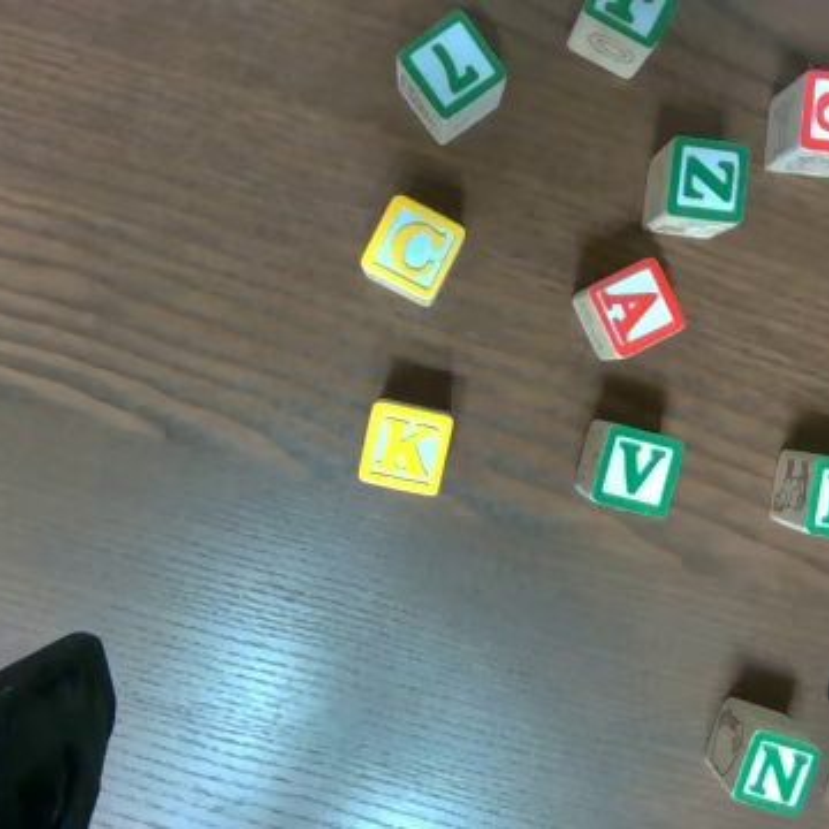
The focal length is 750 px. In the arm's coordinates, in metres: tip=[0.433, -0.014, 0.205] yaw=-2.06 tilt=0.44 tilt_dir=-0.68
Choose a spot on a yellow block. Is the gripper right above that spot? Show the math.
Yellow block: pixel (406, 445)
Spot straight below the gripper: (419, 496)
Gap right in the image ≈ -0.005 m
Gap up in the image ≈ 0.019 m
Image right, in the arm's axes = (cos(yaw), sin(yaw)) = (cos(-2.06), sin(-2.06)) = (-0.470, -0.883)
Image up, in the arm's axes = (-sin(yaw), cos(yaw)) = (0.883, -0.470)
Move = gap right · image right + gap up · image up = -0.005 · (-0.470, -0.883) + 0.019 · (0.883, -0.470) = (0.019, -0.005) m
Target = tip + move = (0.433, -0.014) + (0.019, -0.005) = (0.452, -0.019) m
Length of the move = √(0.019² + (-0.005)²) = 0.01965 m
Lined up (within 0.02 m)? 0.01965 < 0.02, so yes
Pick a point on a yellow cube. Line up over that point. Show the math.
Yellow cube: pixel (417, 240)
Spot straight below the gripper: (419, 496)
Gap right in the image ≈ -0.001 m
Gap up in the image ≈ 0.093 m
Image right, in the arm's axes = (cos(yaw), sin(yaw)) = (cos(-2.06), sin(-2.06)) = (-0.470, -0.883)
Image up, in the arm's axes = (-sin(yaw), cos(yaw)) = (0.883, -0.470)
Move = gap right · image right + gap up · image up = -0.001 · (-0.470, -0.883) + 0.093 · (0.883, -0.470) = (0.083, -0.043) m
Target = tip + move = (0.433, -0.014) + (0.083, -0.043) = (0.516, -0.057) m
Length of the move = √(0.083² + (-0.043)²) = 0.093 m
Lined up already (within 0.02 m)? 0.093 ≥ 0.02, so no
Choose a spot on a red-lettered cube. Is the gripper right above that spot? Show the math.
Red-lettered cube: pixel (627, 309)
Spot straight below the gripper: (419, 496)
Gap right in the image ≈ 0.076 m
Gap up in the image ≈ 0.070 m
Image right, in the arm's axes = (cos(yaw), sin(yaw)) = (cos(-2.06), sin(-2.06)) = (-0.470, -0.883)
Image up, in the arm's axes = (-sin(yaw), cos(yaw)) = (0.883, -0.470)
Move = gap right · image right + gap up · image up = 0.076 · (-0.470, -0.883) + 0.070 · (0.883, -0.470) = (0.026, -0.100) m
Target = tip + move = (0.433, -0.014) + (0.026, -0.100) = (0.459, -0.114) m
Length of the move = √(0.026² + (-0.100)²) = 0.103 m
Lined up (within 0.02 m)? 0.103 ≥ 0.02, so no
